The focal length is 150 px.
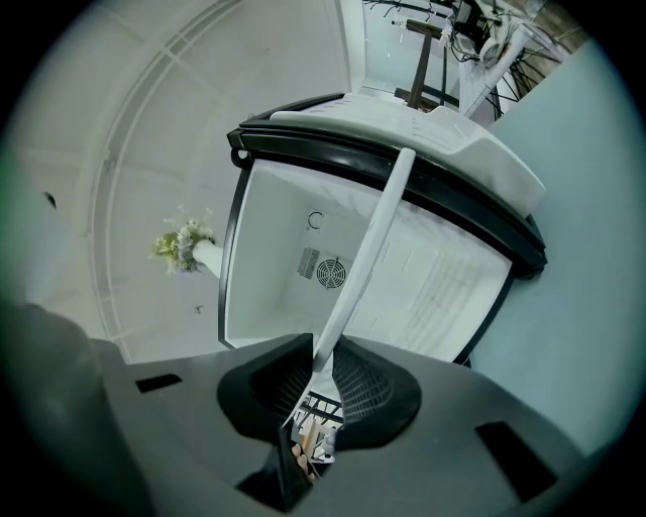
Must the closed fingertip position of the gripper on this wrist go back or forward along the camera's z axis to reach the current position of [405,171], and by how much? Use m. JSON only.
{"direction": "back", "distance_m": 0.023}

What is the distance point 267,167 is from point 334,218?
22.1cm

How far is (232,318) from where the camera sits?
28.3 cm

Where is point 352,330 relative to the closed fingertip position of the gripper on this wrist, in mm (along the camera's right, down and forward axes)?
(98, 161, 321)

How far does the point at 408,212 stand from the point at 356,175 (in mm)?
77

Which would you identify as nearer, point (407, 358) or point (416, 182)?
point (407, 358)

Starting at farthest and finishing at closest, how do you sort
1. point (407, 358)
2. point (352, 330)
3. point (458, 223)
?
point (352, 330) > point (458, 223) > point (407, 358)

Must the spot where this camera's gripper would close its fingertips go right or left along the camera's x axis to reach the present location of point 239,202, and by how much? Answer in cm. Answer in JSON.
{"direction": "left", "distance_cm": 12.3}

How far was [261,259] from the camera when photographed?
307 millimetres

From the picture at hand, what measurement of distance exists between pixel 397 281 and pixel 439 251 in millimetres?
130

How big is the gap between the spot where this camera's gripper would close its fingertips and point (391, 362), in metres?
0.06

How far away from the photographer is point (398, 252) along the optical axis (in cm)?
35.9

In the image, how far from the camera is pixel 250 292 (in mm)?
312

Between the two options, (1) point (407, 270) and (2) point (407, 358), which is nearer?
(2) point (407, 358)

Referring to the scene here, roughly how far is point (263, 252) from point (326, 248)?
0.17 metres

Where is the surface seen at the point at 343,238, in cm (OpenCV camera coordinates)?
(5.5, -5.2, 39.0)

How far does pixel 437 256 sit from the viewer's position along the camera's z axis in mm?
328

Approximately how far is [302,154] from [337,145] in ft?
0.14

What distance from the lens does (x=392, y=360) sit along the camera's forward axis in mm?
65

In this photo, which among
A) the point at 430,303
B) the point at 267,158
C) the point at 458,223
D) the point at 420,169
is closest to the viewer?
the point at 420,169

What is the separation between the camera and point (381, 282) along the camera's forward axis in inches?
15.11

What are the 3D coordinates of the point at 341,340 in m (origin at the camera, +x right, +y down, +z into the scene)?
(0.013, 0.055, 0.095)

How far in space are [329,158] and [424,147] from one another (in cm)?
10.0

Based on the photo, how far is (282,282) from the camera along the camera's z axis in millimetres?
443

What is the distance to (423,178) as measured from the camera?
121mm

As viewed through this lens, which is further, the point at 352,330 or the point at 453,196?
the point at 352,330

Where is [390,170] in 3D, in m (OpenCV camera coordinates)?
(0.067, -0.088, 0.131)
